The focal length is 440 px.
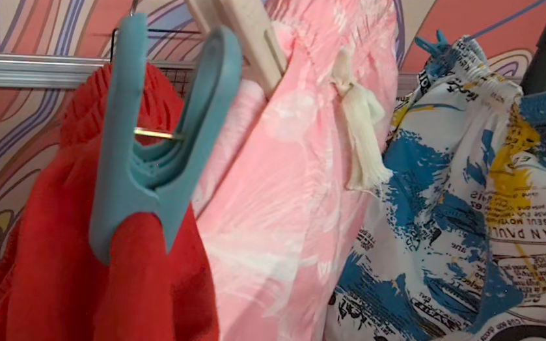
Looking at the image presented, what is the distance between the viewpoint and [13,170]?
51.7cm

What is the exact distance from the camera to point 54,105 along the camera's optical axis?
50.8cm

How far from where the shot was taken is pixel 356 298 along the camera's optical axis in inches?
19.00

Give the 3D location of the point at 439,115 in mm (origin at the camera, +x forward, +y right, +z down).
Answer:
(477, 147, -50)

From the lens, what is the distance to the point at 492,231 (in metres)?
0.413

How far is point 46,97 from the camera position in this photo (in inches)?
19.61

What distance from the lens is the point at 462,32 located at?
0.788 meters

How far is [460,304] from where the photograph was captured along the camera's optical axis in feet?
1.444

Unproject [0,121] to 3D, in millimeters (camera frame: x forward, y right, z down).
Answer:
(479, -338, -57)

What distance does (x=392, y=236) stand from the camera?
47.4 cm

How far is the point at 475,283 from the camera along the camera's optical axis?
0.437 m
